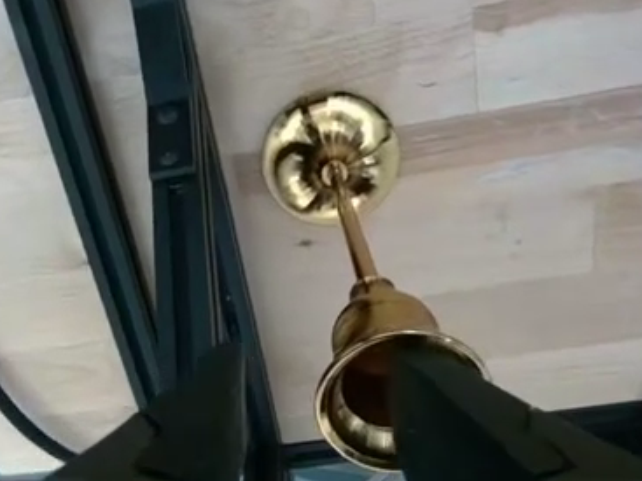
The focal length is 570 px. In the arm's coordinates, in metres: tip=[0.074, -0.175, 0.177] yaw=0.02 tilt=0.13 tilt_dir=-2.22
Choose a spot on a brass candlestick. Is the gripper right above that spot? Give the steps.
Brass candlestick: at (333, 153)
Spot straight below the gripper: (310, 130)
Gap right in the picture ~ 0.012 m
Gap up in the picture ~ -0.009 m
Picture right, in the arm's axes = (cos(yaw), sin(yaw)) = (cos(0.02), sin(0.02)) = (1.000, 0.020)
Picture up, in the arm's axes = (-sin(yaw), cos(yaw)) = (-0.020, 1.000)
Move = gap right * picture right + gap up * picture up = 0.012 * (1.000, 0.020) + (-0.009) * (-0.020, 1.000) = (0.012, -0.009) m
Goal = tip + move = (0.074, -0.175) + (0.012, -0.009) = (0.086, -0.184) m
Length of the move = sqrt(0.012**2 + (-0.009)**2) = 0.015 m
Lined up (within 0.02 m)? 0.015 < 0.02, so yes
